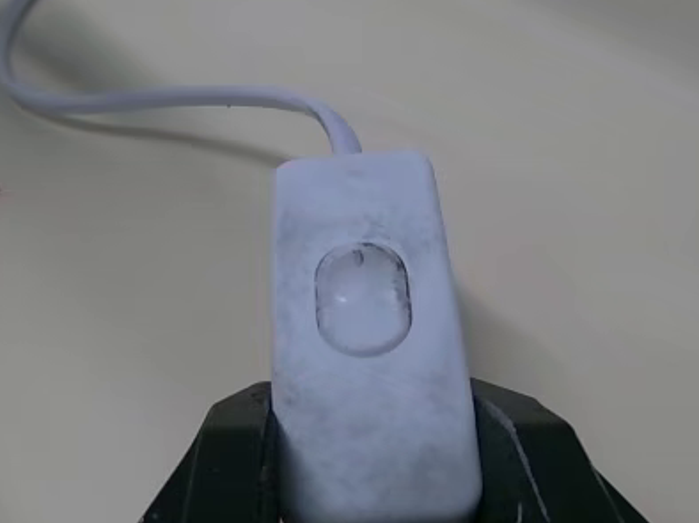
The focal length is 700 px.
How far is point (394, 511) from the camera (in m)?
0.080
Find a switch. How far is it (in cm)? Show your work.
Pixel: (368, 339)
Opposite edges: (315, 302), (409, 298)
Size in the image = √((409 - 315)² + (302 - 298)²) = 94 px
Physical size ≈ 1.2 cm
Distance from the camera = focal length × physical size / size in the image = 700 × 1.2 / 94 = 8.9 cm
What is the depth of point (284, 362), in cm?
8.7
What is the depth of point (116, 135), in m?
0.172
